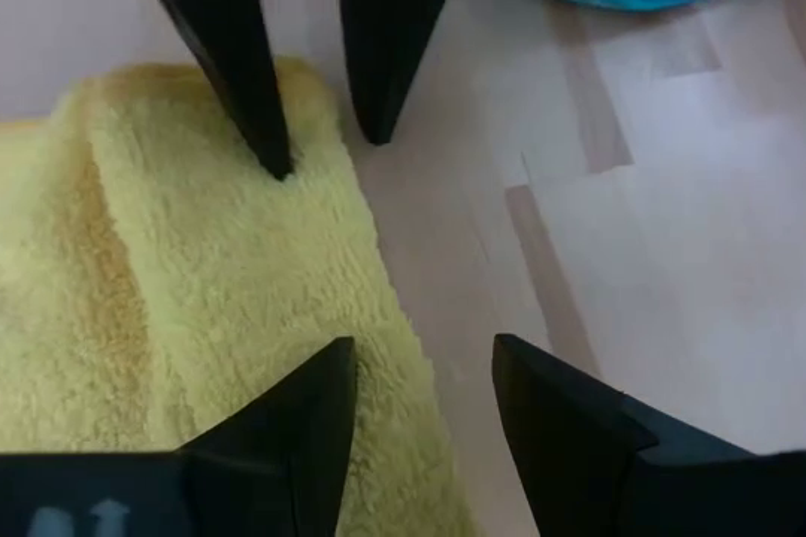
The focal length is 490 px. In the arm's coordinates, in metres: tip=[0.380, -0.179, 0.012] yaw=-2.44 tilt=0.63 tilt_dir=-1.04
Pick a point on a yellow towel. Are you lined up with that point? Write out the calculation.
Yellow towel: pixel (129, 278)
Spot straight below the gripper: (415, 361)
Offset right in the picture ≈ -0.069 m
Offset up in the picture ≈ 0.019 m
Picture right, in the arm's axes = (cos(yaw), sin(yaw)) = (cos(-2.44), sin(-2.44)) = (-0.764, -0.645)
Picture up, in the arm's axes = (-sin(yaw), cos(yaw)) = (0.645, -0.764)
Move = offset right × picture right + offset up × picture up = -0.069 × (-0.764, -0.645) + 0.019 × (0.645, -0.764) = (0.065, 0.030) m
Target = tip + move = (0.380, -0.179) + (0.065, 0.030) = (0.445, -0.149) m
Length of the move = √(0.065² + 0.030²) = 0.072 m
Lined up (within 0.02 m)? 0.072 ≥ 0.02, so no
